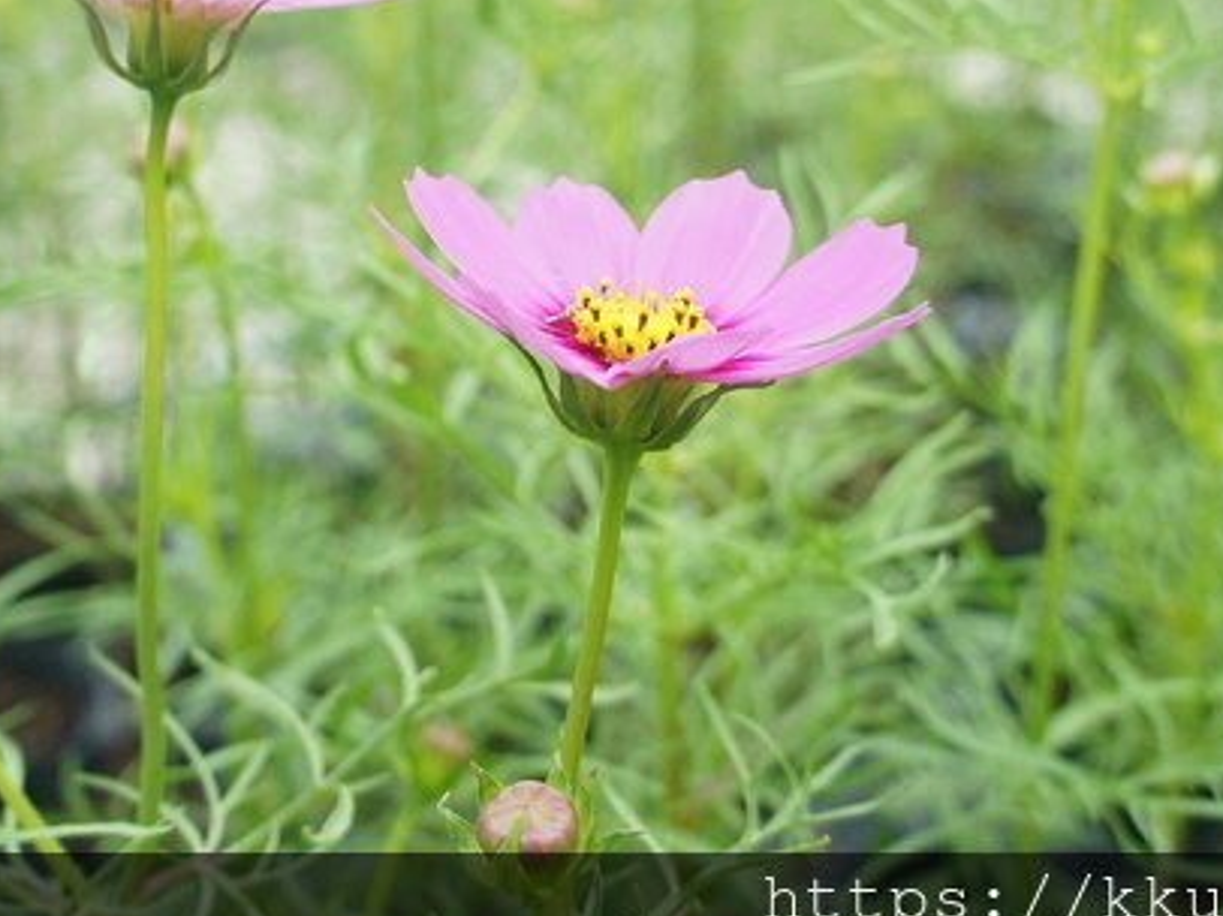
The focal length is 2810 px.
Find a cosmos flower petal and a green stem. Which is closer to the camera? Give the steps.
Cosmos flower petal: at (808, 357), depth ≈ 32.7 cm
Green stem: at (1082, 296), depth ≈ 45.7 cm
Compare the depths: 32.7 < 45.7
Closer to the camera: cosmos flower petal
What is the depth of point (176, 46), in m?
0.354
